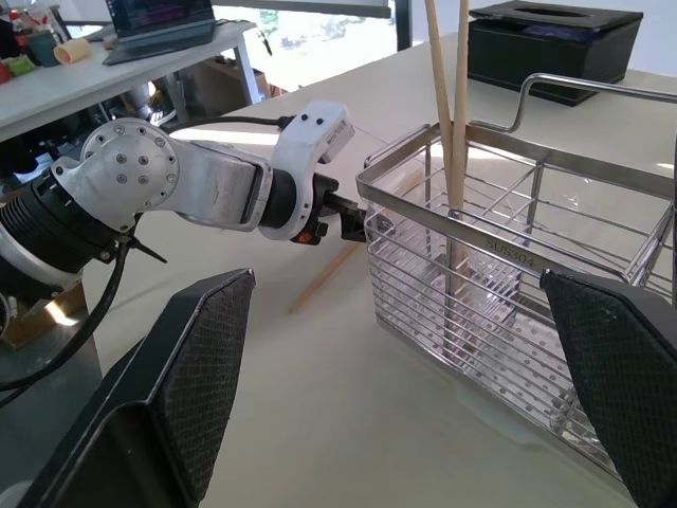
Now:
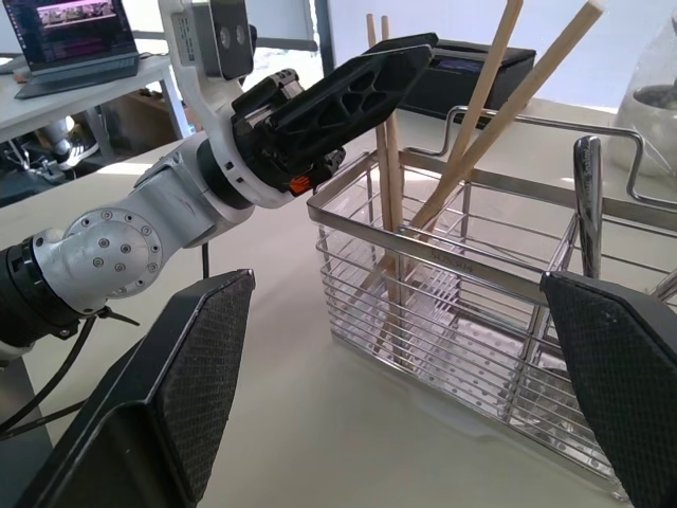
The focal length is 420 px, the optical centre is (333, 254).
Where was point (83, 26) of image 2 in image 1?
out of view
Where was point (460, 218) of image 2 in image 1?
[527, 203]
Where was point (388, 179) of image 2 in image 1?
[451, 155]
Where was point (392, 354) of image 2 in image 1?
[438, 344]
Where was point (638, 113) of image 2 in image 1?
out of view
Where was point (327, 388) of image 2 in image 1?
[366, 372]
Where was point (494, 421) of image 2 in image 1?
[543, 431]
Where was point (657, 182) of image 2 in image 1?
out of view
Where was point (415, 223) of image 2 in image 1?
[475, 206]
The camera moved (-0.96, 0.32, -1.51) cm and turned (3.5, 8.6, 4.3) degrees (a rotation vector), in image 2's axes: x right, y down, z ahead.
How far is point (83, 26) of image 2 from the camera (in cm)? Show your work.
Match in image 1: out of view, so can't triangulate
Depth by eye ≈ 120.9 cm
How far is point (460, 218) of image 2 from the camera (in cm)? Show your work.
Match in image 1: (527, 203)
Lens distortion: small
Without the rotation = (527, 203) rotated by (-3.5, -8.6, -4.3) degrees = (451, 220)
Shift in x = 451 - 460 = -9 px, too small to triangulate
Depth by eye ≈ 28.5 cm
